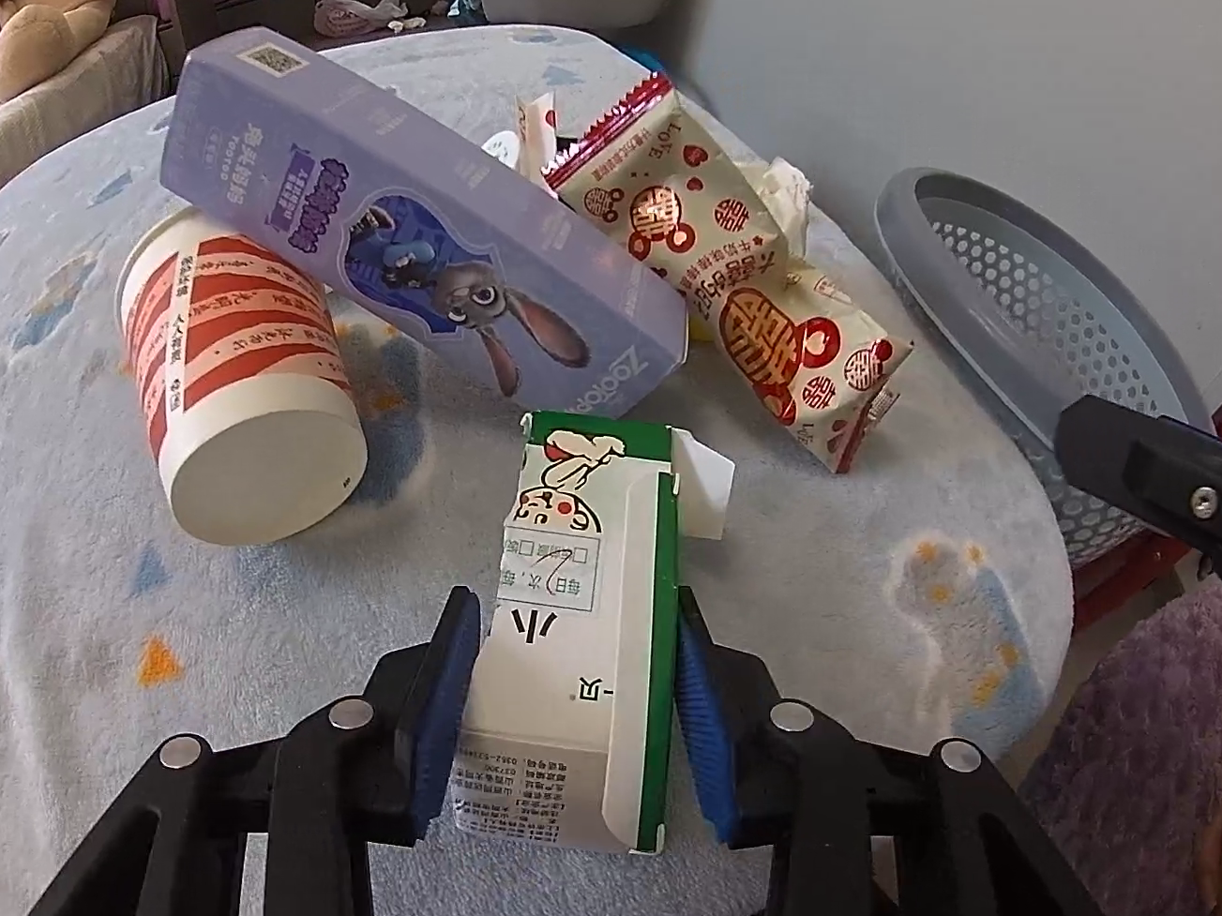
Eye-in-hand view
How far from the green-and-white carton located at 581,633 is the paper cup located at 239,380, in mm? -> 89
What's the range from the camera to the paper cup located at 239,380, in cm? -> 10.8
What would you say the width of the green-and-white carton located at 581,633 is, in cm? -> 3.5
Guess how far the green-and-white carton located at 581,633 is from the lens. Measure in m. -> 0.107
